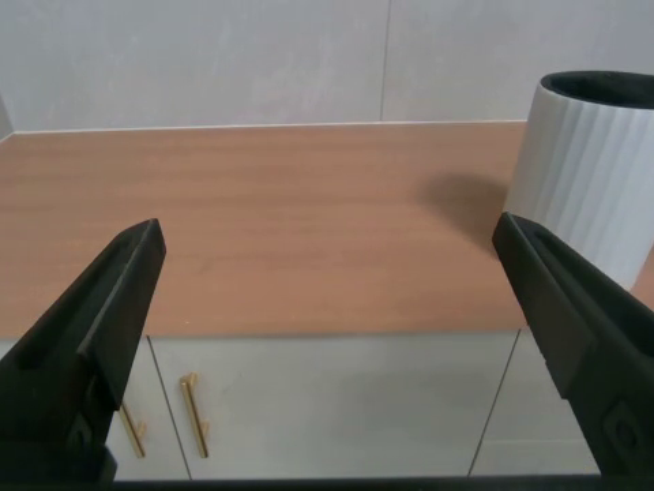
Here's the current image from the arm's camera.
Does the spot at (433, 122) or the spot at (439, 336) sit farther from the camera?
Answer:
The spot at (433, 122), by depth.
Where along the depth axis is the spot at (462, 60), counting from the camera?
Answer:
0.917m or so.
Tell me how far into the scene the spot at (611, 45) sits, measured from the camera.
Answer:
It's 0.937m away.
